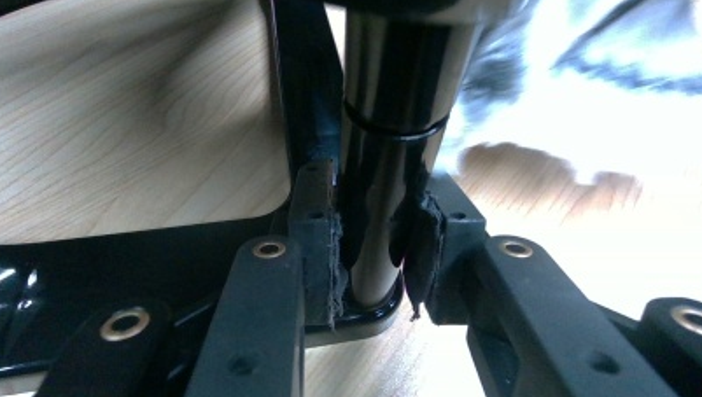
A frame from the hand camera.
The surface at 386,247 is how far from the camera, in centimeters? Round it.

Roughly 9 centimeters from the viewpoint.

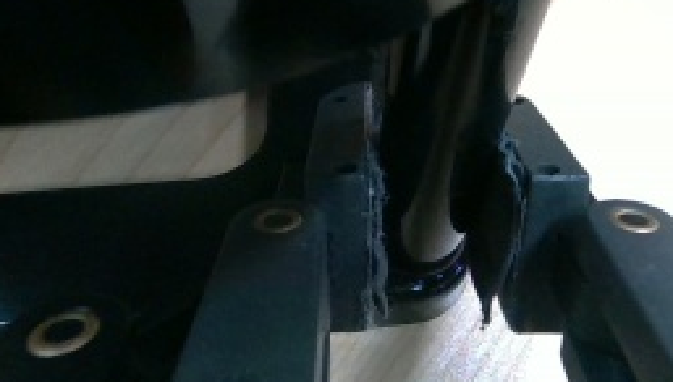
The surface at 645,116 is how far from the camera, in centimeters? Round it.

Roughly 14 centimeters from the viewpoint.

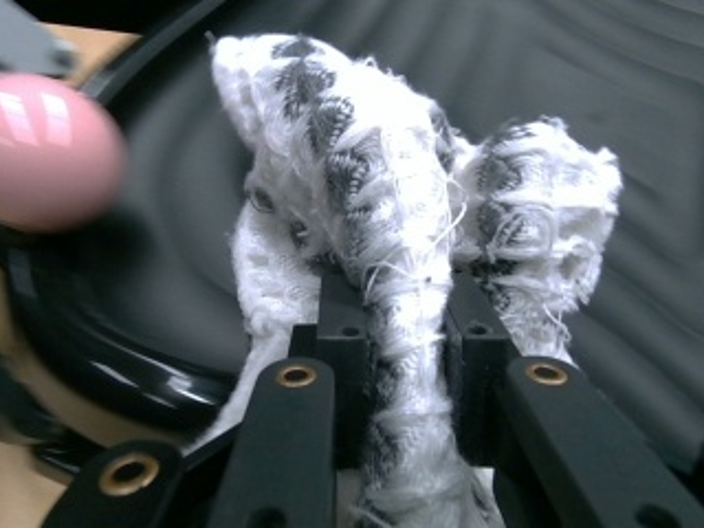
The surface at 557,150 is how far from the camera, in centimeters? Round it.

Roughly 9 centimeters from the viewpoint.

